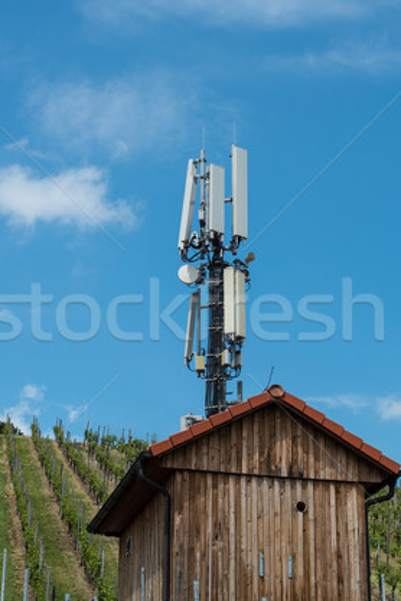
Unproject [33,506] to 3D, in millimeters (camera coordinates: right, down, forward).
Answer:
(-8192, 10153, 45488)

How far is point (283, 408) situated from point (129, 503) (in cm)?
470

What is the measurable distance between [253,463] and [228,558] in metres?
1.81

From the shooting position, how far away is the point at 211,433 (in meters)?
17.4

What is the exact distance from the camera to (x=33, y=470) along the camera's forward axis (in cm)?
5381

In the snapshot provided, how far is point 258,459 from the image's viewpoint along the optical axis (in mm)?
17599

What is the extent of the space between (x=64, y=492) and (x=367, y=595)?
30.0 m

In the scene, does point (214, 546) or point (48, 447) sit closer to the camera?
point (214, 546)

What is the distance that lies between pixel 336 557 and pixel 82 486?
33.8m

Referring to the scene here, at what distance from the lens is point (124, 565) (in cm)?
2238

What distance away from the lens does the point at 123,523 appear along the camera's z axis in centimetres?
2272

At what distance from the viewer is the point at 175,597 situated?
1650cm

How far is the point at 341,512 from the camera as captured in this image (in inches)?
704

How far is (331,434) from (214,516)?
2.77 m

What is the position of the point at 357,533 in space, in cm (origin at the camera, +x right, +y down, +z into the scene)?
(300, 449, 1785)

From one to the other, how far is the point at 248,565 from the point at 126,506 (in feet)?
14.7

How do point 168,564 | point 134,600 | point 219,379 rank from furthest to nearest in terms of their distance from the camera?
point 219,379 → point 134,600 → point 168,564

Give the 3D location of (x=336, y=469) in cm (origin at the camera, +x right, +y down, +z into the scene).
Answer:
(263, 326, 1797)

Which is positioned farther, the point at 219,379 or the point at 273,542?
the point at 219,379

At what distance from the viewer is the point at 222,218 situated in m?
27.5

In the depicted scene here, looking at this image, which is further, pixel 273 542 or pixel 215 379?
pixel 215 379

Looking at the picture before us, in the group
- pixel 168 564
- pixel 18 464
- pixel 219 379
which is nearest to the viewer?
pixel 168 564

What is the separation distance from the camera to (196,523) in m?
17.0
